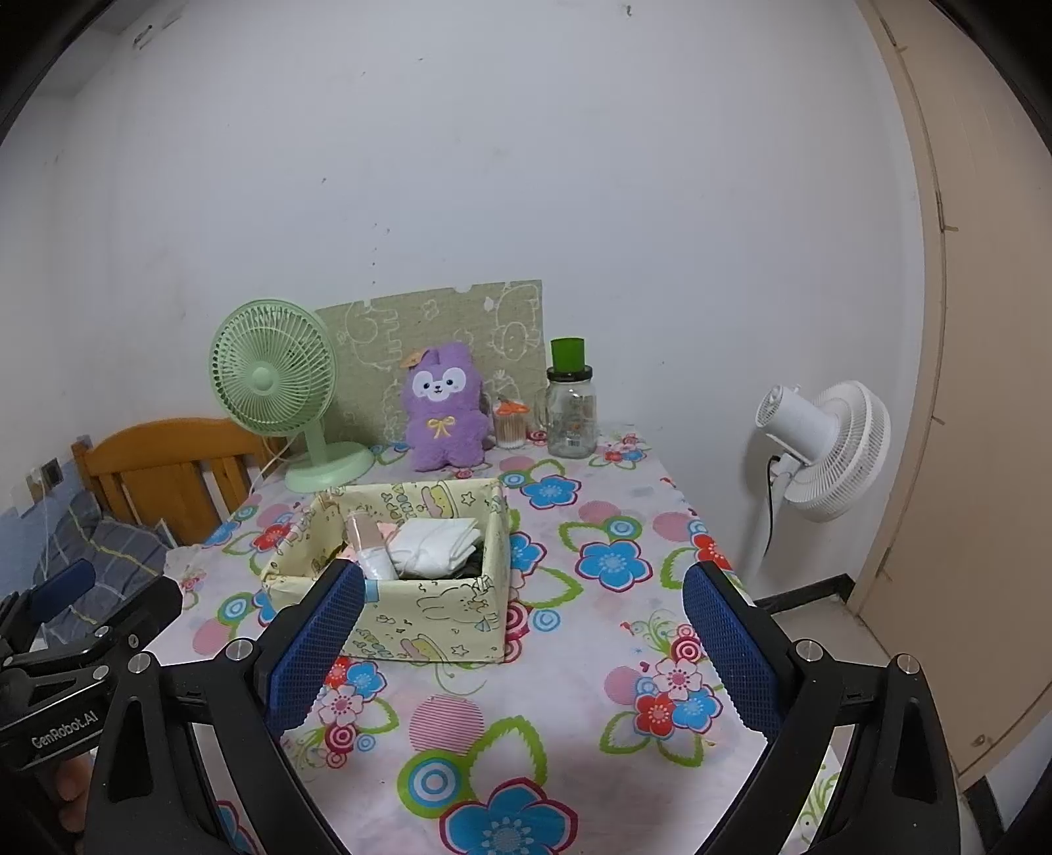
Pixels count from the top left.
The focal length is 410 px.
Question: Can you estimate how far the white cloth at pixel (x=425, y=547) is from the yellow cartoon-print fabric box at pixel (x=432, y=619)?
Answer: 6.6 cm

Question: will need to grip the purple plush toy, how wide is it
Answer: 12.4 cm

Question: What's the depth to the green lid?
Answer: 59.0 cm

